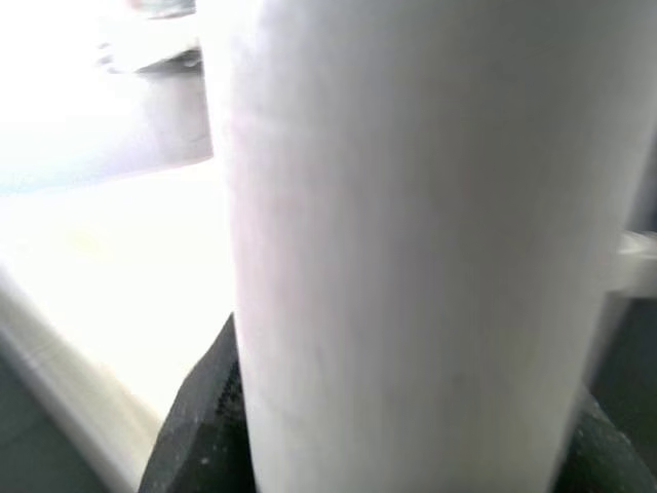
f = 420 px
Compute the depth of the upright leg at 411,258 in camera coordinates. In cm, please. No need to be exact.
5 centimetres.
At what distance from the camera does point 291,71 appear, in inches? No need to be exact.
2 inches.
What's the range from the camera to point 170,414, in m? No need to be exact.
0.06 metres.
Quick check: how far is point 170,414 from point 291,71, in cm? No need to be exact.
5 centimetres.
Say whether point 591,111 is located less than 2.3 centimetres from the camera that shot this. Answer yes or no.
No.
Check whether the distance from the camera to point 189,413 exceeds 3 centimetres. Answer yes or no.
Yes.
